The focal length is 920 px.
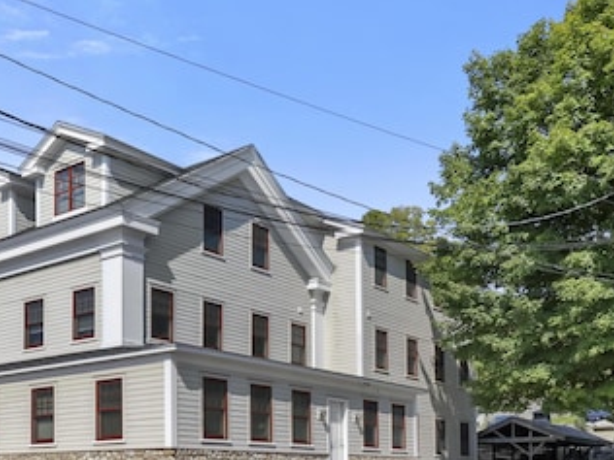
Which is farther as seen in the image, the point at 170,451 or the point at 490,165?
the point at 490,165

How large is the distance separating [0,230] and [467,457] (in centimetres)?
2117

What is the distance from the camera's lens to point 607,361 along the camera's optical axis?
24.7m

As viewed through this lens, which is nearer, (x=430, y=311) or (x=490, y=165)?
(x=490, y=165)

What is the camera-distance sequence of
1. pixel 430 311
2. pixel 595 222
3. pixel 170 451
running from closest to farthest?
pixel 170 451
pixel 595 222
pixel 430 311

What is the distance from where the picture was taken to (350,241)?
1324 inches

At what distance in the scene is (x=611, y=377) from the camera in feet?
83.1

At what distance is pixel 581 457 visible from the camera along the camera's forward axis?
42.5 meters

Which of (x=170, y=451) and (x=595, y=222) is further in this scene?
(x=595, y=222)

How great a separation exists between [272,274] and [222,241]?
2.82 meters

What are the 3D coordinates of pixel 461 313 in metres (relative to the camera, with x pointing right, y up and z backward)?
(4.52, -2.49, -27.57)

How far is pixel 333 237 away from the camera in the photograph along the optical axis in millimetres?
34100

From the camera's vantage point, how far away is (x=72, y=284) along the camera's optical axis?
26187 millimetres

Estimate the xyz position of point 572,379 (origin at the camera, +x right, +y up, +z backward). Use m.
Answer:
(7.25, -4.14, -25.89)

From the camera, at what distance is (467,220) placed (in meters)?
27.0

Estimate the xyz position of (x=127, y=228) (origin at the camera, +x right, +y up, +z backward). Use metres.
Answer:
(-4.93, 0.06, -24.90)

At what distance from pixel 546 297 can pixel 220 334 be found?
9.59m

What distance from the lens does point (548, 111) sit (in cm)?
2619

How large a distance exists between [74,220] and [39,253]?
6.96 ft

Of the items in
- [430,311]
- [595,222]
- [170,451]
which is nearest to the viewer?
[170,451]

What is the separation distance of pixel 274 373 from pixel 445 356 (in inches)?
552

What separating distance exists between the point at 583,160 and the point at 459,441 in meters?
17.4

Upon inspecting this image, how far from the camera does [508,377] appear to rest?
26.0 meters
